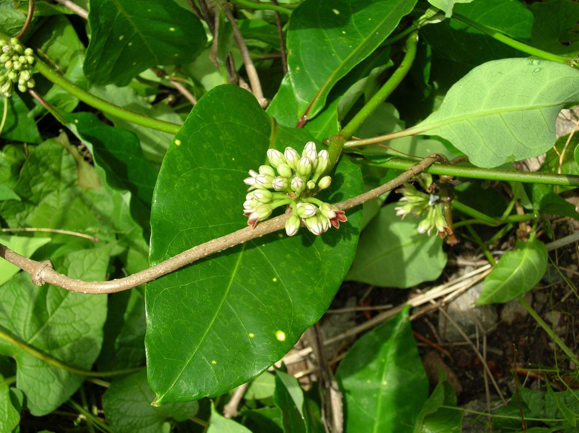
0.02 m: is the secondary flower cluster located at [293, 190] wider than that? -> yes
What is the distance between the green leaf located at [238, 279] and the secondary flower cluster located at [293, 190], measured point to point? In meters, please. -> ~0.035 m
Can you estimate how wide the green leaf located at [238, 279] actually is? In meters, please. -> ~0.064 m
